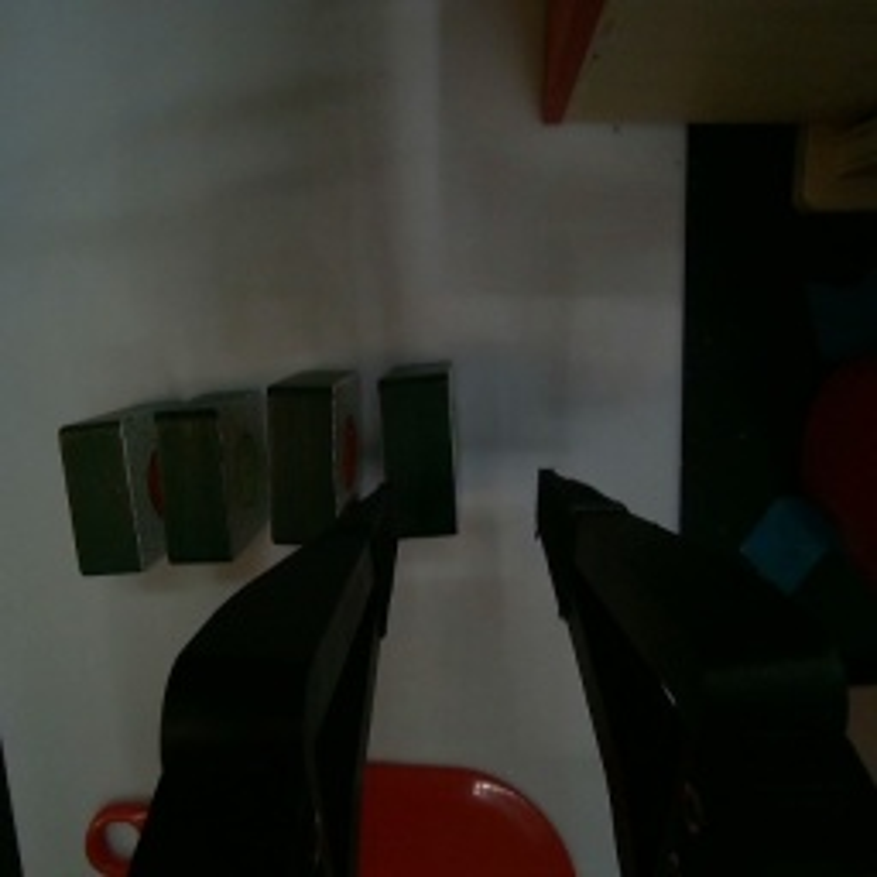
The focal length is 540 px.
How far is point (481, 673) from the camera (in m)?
0.199
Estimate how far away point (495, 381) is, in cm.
18.6
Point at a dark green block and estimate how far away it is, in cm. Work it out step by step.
Pixel: (416, 399)
Opposite edges: (383, 453), (452, 448)
Size in pixels = √((452 - 383)² + (453 - 448)²) = 69 px
Physical size ≈ 2.0 cm
Distance = focal length · physical size / size in pixels = 540 · 2.0 / 69 = 15.7 cm
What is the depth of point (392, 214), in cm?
18.1
